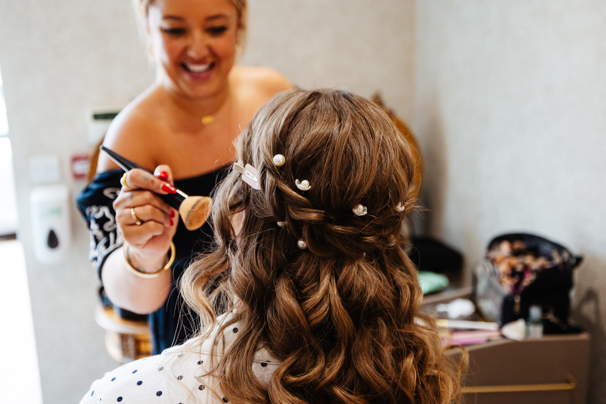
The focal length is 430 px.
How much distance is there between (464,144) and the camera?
66.8 inches

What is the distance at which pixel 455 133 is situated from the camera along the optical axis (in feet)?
5.78

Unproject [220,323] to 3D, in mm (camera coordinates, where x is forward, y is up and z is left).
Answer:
(633, -178, 120)

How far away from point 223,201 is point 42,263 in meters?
1.58

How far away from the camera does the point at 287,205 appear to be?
56 centimetres

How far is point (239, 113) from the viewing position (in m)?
1.12

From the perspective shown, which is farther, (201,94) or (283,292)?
(201,94)

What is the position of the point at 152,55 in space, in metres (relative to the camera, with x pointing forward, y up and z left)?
(1.04, 0.35, 0.36)

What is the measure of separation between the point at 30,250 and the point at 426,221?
178 centimetres

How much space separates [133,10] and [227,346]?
1.62m

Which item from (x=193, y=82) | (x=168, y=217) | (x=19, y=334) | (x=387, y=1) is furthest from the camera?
(x=19, y=334)

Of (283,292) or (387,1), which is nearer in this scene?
(283,292)

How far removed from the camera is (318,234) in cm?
57

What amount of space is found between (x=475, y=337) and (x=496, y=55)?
926mm

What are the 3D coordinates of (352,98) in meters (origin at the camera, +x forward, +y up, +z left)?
(0.61, 0.15, -0.07)

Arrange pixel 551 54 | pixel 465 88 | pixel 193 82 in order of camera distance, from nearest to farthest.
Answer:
1. pixel 193 82
2. pixel 551 54
3. pixel 465 88

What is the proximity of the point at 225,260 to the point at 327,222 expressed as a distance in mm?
208

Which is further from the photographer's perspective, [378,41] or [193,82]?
[378,41]

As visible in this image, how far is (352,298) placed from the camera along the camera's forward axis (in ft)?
1.91

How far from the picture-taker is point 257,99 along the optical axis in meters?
1.16

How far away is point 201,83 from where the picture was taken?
968mm

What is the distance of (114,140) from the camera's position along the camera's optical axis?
967 millimetres

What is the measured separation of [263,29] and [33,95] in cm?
98
